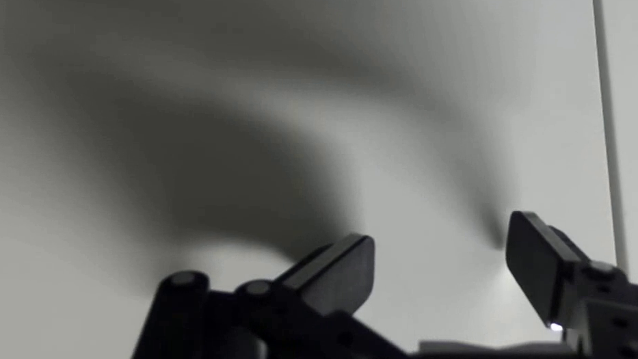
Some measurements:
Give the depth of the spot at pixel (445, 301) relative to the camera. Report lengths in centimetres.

~18.1 cm

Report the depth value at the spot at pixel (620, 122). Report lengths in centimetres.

~19.9 cm

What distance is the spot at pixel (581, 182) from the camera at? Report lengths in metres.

~0.192 m

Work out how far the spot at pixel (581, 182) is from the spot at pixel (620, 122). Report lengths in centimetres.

~3.5 cm

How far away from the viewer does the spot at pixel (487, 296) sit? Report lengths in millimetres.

~183 mm

